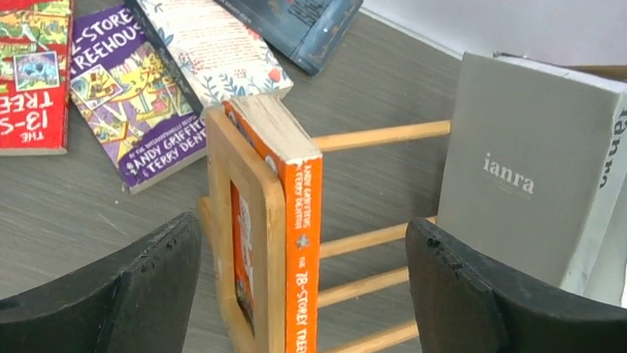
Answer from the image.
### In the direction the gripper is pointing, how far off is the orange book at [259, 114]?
About 15 centimeters, forward only.

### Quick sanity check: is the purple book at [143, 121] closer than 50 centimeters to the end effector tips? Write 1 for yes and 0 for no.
1

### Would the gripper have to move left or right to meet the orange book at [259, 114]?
Pretty sure it's left.

